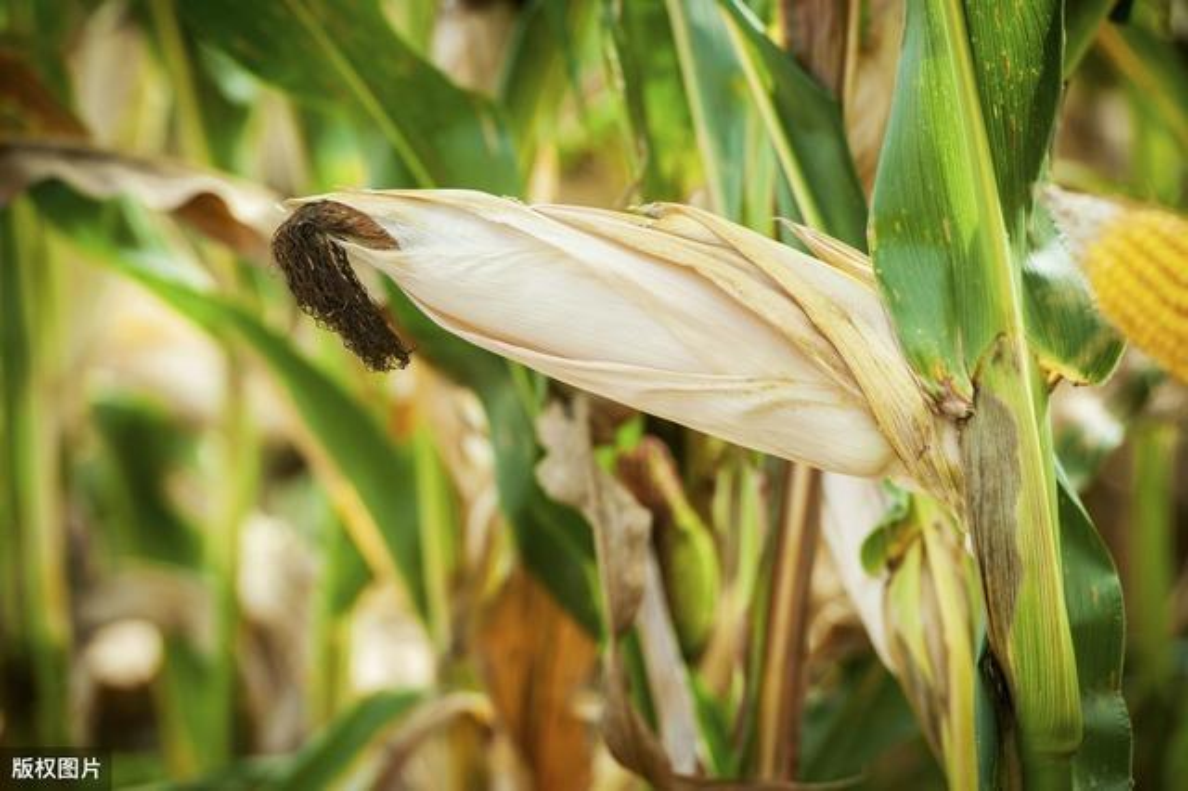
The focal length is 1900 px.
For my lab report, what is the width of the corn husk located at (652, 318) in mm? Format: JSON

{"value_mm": 71}

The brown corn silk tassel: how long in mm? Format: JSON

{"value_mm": 65}

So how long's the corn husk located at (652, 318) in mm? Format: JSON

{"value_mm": 238}

